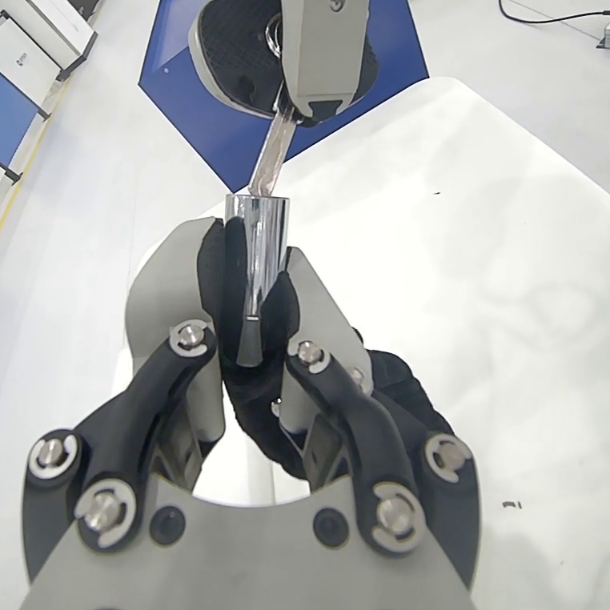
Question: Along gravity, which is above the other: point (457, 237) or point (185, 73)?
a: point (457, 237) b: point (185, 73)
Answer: b: point (185, 73)

